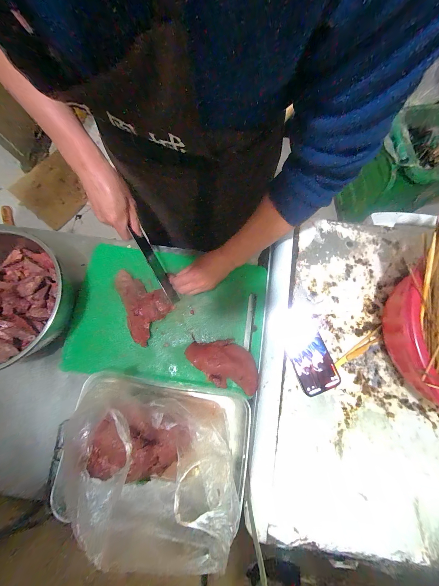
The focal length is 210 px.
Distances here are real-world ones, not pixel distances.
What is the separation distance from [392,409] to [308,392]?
0.575ft

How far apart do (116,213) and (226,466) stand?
1.672ft

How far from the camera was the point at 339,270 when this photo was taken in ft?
1.599

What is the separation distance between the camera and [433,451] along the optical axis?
411 mm

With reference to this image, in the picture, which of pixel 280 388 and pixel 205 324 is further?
pixel 205 324

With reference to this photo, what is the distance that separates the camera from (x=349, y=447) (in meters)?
0.404

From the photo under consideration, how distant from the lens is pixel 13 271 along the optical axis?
501 millimetres

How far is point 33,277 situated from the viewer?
493 millimetres

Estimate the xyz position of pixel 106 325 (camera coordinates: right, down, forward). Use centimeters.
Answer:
(-27.9, 8.1, 52.2)

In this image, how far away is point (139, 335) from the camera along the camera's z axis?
1.620 feet

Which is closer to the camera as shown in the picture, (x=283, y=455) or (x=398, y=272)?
(x=283, y=455)

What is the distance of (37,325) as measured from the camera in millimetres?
465

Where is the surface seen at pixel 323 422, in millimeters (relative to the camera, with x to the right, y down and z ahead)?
(203, 253, 414)

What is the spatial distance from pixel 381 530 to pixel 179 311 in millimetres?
559

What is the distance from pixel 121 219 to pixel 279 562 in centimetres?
68.8

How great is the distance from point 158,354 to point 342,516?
0.461 m

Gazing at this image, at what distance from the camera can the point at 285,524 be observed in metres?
0.375

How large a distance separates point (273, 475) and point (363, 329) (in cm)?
33.7

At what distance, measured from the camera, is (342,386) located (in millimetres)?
427

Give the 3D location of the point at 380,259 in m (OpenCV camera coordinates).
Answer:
(0.376, -0.079, 0.495)
